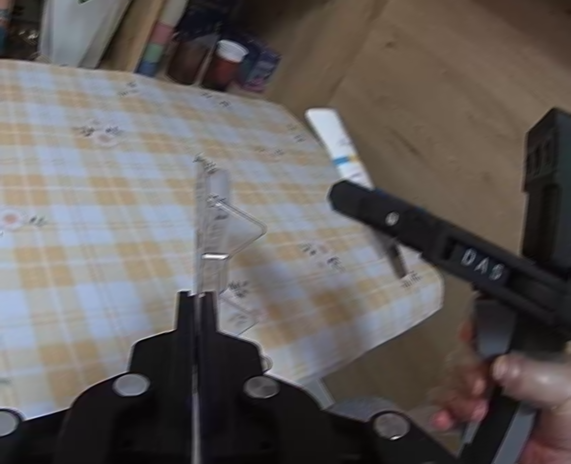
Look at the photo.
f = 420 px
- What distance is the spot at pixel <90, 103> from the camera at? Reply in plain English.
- About 22 inches from the camera.
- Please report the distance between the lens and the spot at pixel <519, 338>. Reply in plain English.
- Estimated at 8 inches.
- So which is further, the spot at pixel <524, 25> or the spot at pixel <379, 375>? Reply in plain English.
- That's the spot at pixel <379, 375>.
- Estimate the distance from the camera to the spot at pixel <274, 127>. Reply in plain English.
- Its depth is about 34 inches.
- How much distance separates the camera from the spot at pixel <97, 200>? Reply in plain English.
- Looks like 17 inches.
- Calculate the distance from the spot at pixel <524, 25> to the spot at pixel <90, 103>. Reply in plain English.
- ~33 inches
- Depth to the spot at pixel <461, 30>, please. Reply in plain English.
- Estimated at 31 inches.
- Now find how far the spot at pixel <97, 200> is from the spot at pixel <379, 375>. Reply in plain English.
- Somewhere around 31 inches.
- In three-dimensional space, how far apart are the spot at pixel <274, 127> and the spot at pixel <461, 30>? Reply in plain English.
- My estimate is 19 inches.
